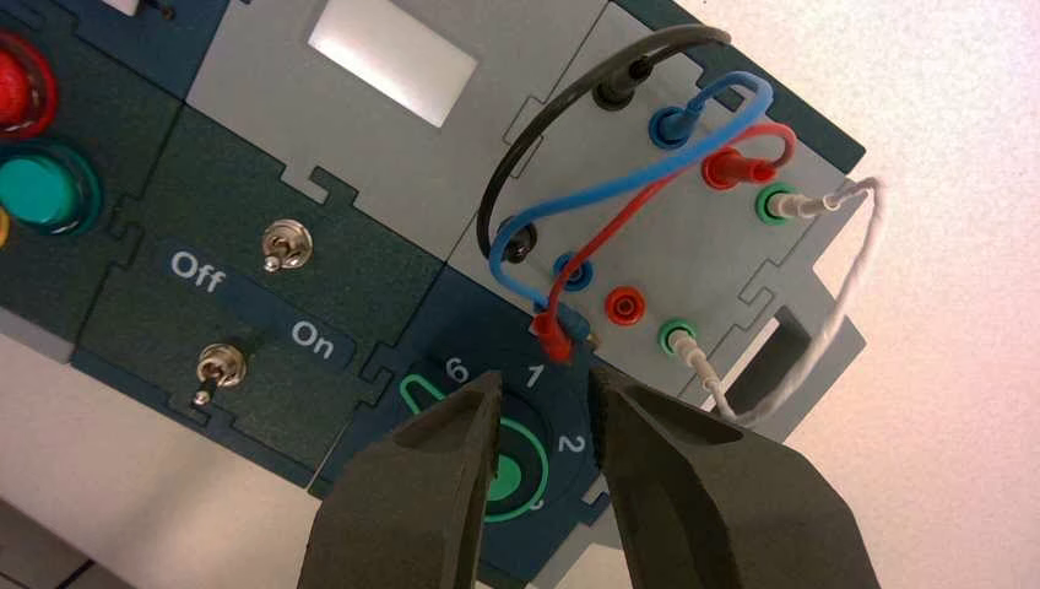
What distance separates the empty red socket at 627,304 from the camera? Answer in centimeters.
Its depth is about 18.4 centimeters.
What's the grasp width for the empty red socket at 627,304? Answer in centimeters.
1.5 centimeters
